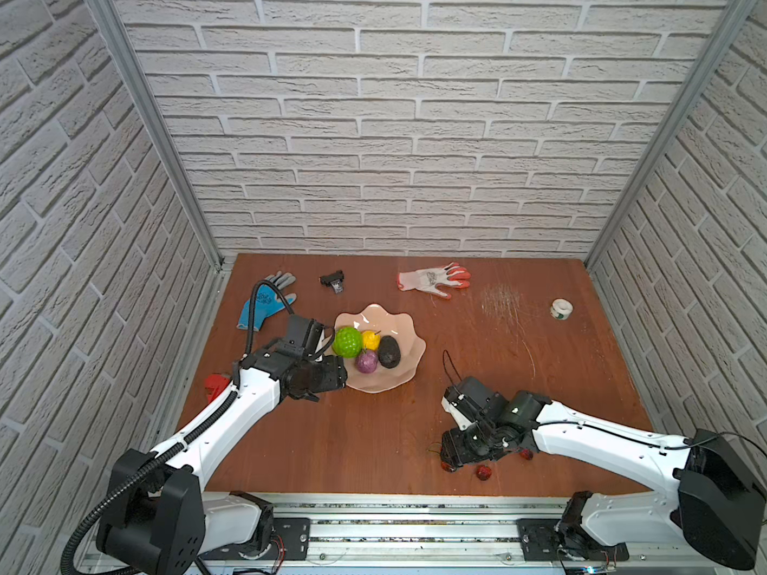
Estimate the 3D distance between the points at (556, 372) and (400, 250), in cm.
58.5
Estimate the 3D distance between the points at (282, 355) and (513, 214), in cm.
84.1
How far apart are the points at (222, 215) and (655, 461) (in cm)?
114.5
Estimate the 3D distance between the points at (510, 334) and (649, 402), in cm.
38.6
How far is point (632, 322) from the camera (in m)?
1.086
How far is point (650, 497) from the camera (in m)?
0.549
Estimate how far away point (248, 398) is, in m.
0.530
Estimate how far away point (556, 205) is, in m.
1.138
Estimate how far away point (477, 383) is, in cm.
67.0
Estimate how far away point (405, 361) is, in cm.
98.7
